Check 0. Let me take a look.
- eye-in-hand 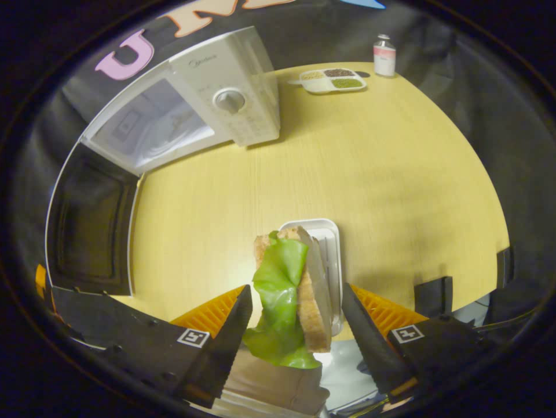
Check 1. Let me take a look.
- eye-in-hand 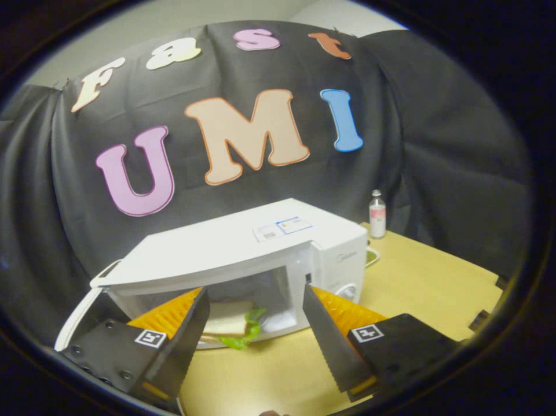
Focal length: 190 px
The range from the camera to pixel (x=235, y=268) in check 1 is 22.4 centimeters.
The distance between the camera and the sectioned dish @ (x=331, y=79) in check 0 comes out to 35.7 centimeters.
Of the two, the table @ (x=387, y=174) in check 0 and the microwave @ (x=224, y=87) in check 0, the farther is the table.
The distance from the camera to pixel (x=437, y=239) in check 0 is 19.4 centimeters.
